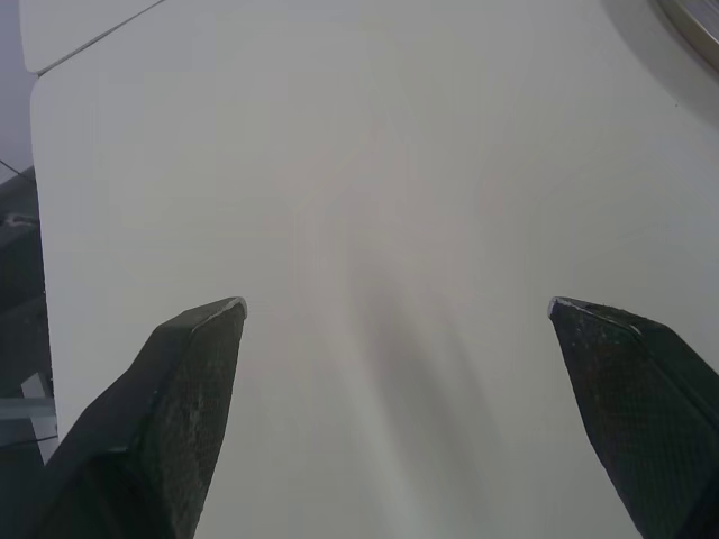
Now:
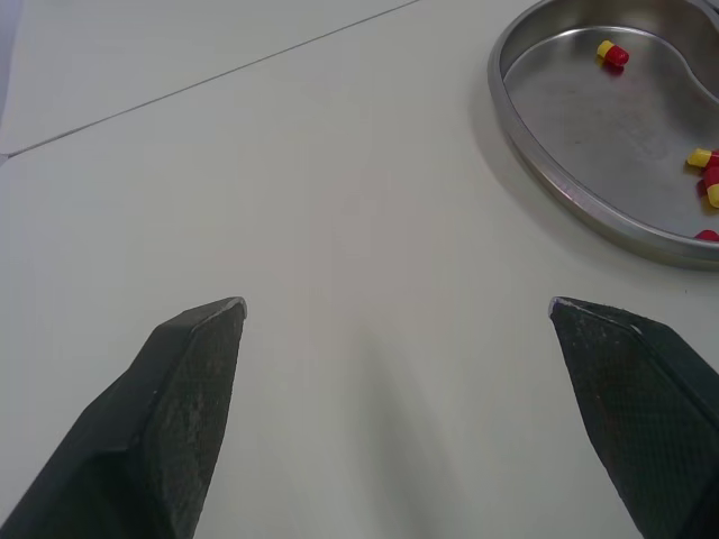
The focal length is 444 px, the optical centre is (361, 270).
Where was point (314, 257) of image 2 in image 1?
[408, 182]
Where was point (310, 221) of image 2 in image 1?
[399, 138]
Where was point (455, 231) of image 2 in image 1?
[582, 142]
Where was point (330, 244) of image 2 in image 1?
[426, 165]
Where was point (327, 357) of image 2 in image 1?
[436, 300]
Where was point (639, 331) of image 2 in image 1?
on the gripper
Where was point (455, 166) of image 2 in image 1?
[578, 54]
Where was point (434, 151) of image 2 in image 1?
[548, 35]
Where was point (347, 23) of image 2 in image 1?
out of view
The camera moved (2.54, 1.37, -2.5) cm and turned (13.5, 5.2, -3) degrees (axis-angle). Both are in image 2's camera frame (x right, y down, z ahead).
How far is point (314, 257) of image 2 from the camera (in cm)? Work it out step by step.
Match in image 1: (408, 182)
Lens distortion: small
Corrected for the turn = (408, 182) rotated by (-13.5, -5.2, 3) degrees = (369, 289)
Shift in x = 369 - 314 = 55 px
Pixels from centre = 369 - 361 = 8 px
Depth = (focal length * move right - pixels from centre * move ahead) / shift = (444 * 2.54 - 8 * (-2.5)) / 55 = (1127.76 - (-20)) / 55 = 1147.76 / 55 = 20.9 cm
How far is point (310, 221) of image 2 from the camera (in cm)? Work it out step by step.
Match in image 1: (399, 138)
Lens distortion: small
Corrected for the turn = (399, 138) rotated by (-13.5, -5.2, 3) degrees = (362, 248)
Shift in x = 362 - 310 = 52 px
Pixels from centre = 362 - 361 = 1 px
Depth = (focal length * move right - pixels from centre * move ahead) / shift = (444 * 2.54 - 1 * (-2.5)) / 52 = (1127.76 - (-2.5)) / 52 = 1130.26 / 52 = 21.7 cm
